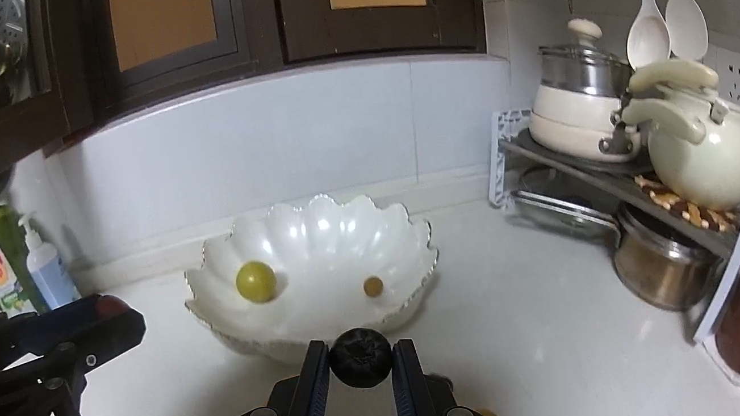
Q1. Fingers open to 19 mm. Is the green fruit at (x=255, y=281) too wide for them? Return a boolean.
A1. True

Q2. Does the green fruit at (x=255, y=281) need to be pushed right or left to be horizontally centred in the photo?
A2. Right.

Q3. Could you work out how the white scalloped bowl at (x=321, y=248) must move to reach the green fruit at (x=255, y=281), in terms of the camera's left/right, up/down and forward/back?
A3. Left by 66 mm, then down by 40 mm, then back by 96 mm.

